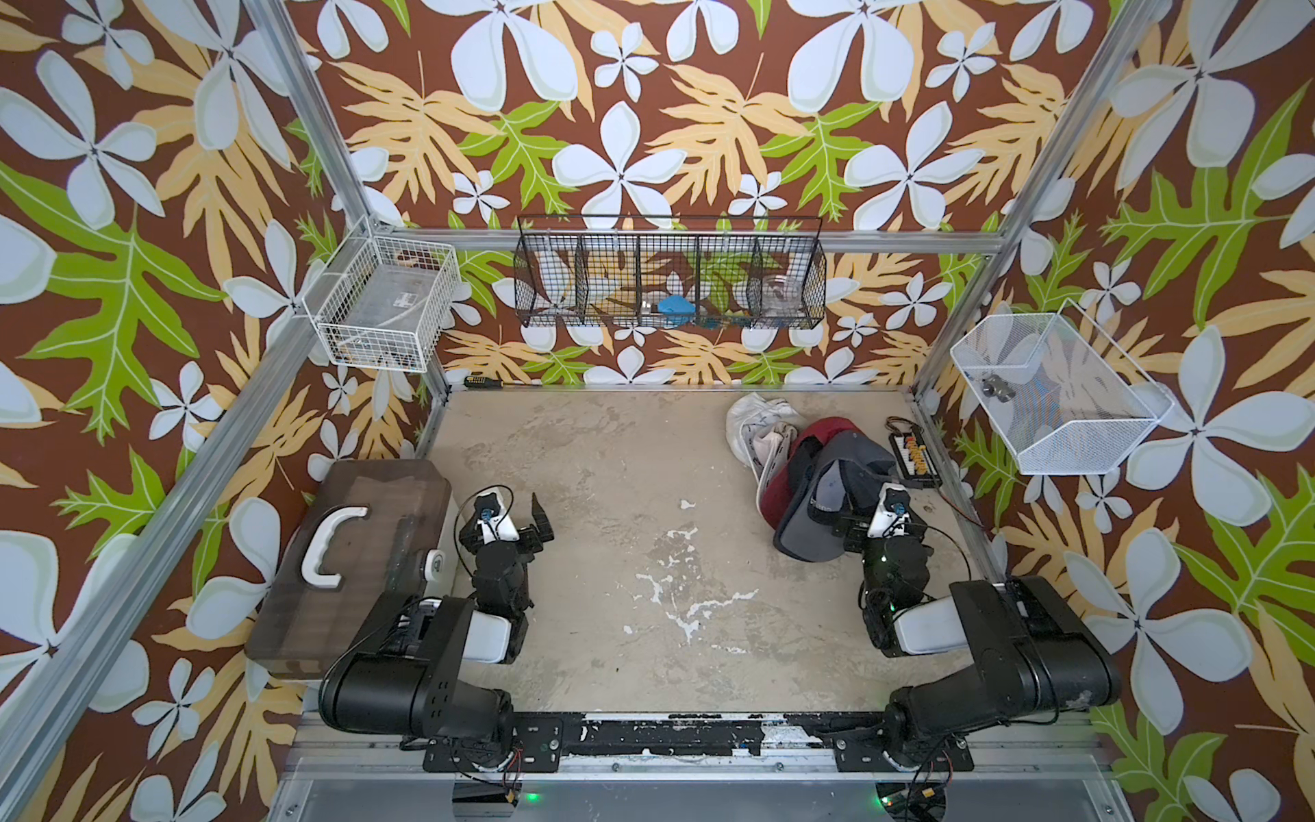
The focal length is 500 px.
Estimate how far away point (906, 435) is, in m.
1.120
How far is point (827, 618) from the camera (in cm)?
89.9
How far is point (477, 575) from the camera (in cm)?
67.5
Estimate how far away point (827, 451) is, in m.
0.904
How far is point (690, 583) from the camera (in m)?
0.921
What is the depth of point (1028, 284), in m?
0.915
